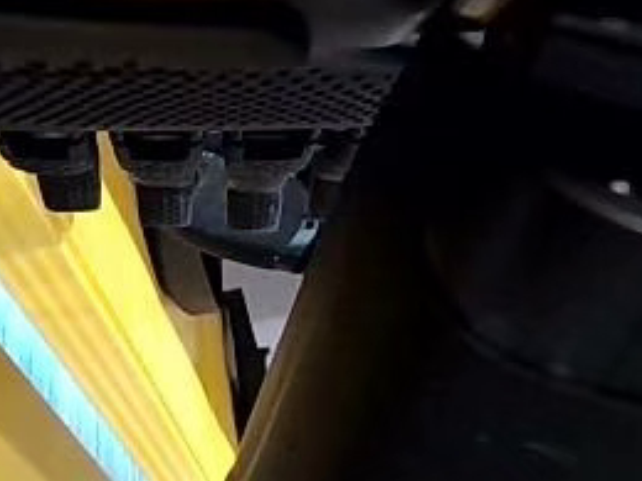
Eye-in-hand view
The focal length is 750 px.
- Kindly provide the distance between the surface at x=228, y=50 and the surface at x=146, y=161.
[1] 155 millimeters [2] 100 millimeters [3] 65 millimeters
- [3] 65 millimeters
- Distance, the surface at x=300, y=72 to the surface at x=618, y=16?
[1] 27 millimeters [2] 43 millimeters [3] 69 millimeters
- [1] 27 millimeters
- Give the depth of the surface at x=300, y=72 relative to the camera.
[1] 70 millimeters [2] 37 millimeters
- [1] 70 millimeters
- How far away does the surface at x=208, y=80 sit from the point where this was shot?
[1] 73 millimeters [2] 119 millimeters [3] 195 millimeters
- [1] 73 millimeters
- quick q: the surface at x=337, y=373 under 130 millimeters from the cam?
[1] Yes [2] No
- [1] Yes
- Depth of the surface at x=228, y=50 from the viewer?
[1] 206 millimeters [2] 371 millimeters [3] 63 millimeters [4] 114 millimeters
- [3] 63 millimeters
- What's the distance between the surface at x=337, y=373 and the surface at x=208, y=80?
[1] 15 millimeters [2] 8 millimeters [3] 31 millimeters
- [3] 31 millimeters
